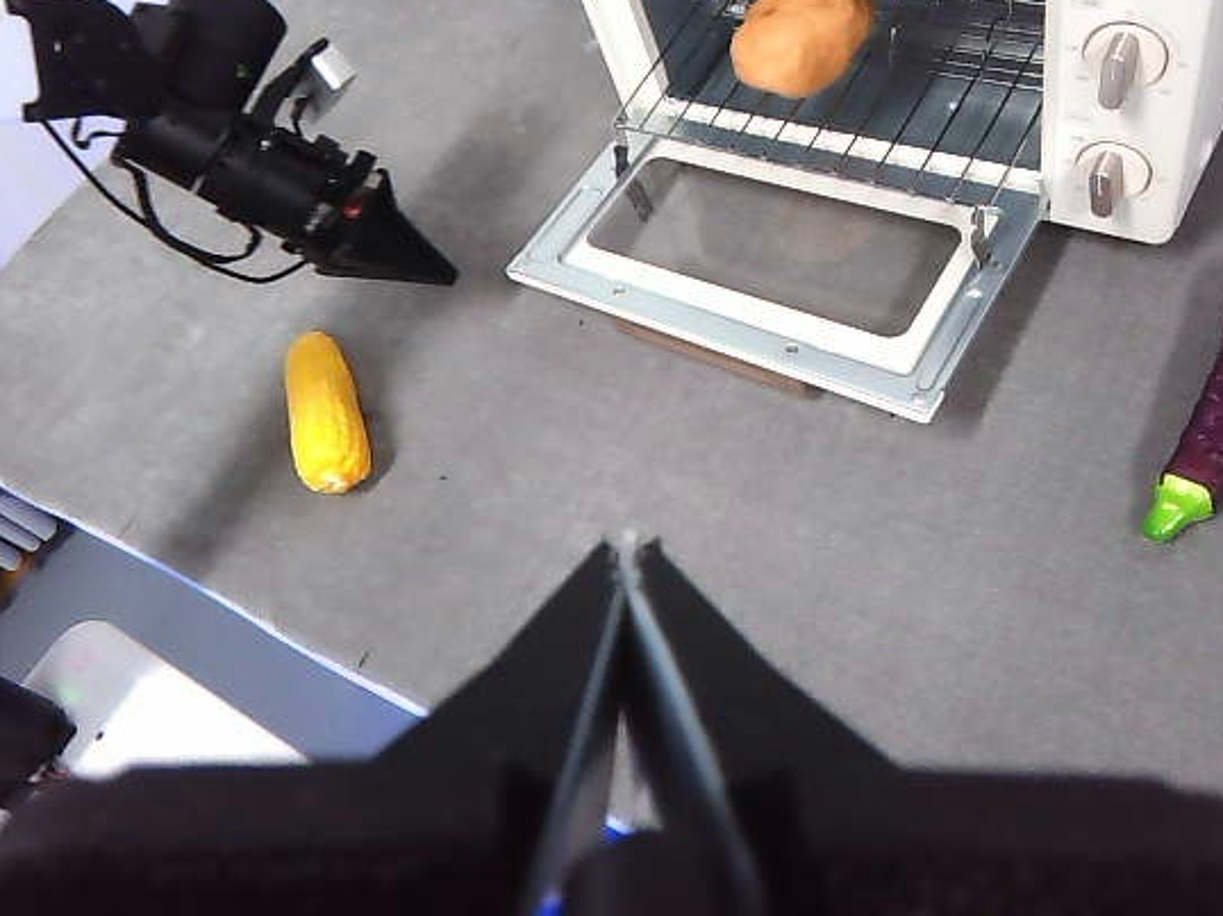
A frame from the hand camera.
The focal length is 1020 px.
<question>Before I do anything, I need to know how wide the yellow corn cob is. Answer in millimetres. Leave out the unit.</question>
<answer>42</answer>
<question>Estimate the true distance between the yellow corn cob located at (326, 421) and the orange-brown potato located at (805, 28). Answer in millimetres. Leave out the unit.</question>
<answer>372</answer>
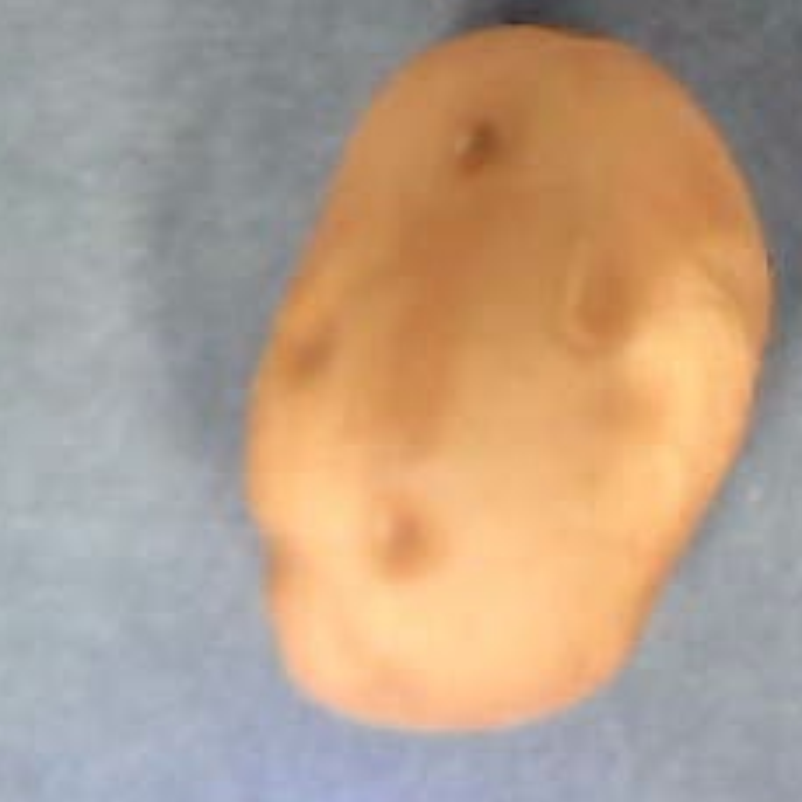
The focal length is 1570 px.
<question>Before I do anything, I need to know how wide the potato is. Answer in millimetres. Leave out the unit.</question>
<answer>60</answer>
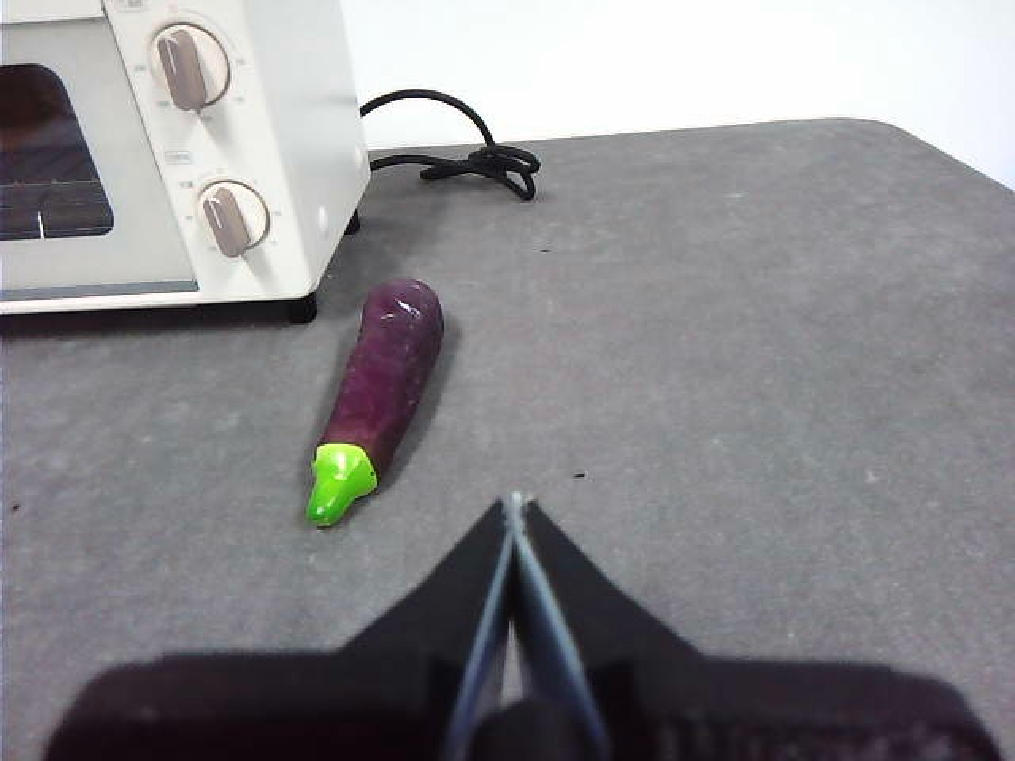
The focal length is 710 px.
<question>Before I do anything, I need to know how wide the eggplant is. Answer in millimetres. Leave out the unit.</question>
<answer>35</answer>
